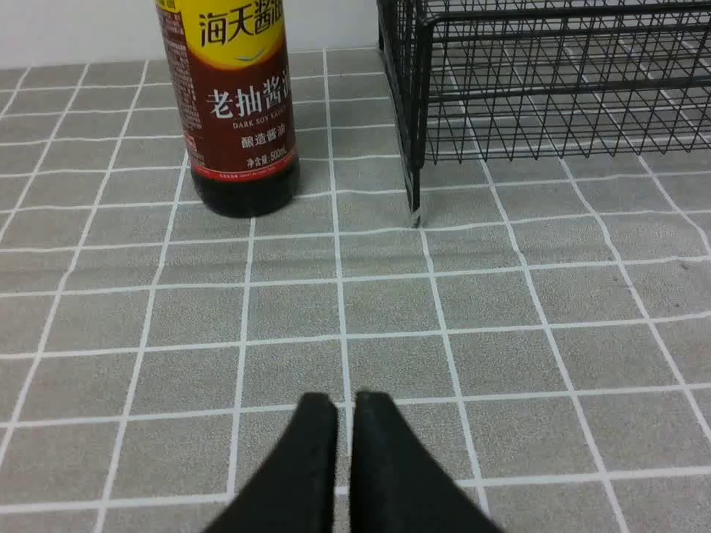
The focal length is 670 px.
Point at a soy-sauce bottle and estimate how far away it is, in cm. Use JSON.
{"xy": [239, 125], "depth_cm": 34.4}
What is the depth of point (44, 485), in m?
0.264
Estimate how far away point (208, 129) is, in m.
0.347
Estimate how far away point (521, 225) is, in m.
0.374
